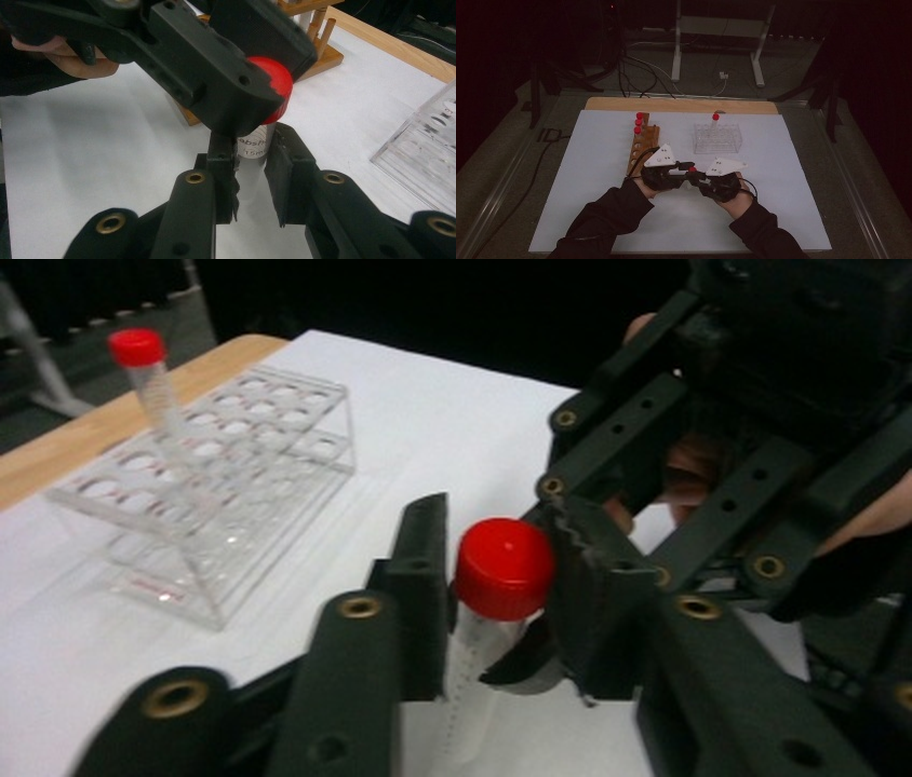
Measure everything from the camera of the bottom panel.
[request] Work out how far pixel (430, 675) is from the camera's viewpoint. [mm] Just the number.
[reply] 80
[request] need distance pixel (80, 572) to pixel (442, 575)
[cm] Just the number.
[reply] 30.1
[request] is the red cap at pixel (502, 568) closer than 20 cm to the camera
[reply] Yes
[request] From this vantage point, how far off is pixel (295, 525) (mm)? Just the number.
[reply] 314
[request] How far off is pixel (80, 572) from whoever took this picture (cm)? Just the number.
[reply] 27.9
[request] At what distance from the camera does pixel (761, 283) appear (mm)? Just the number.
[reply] 109
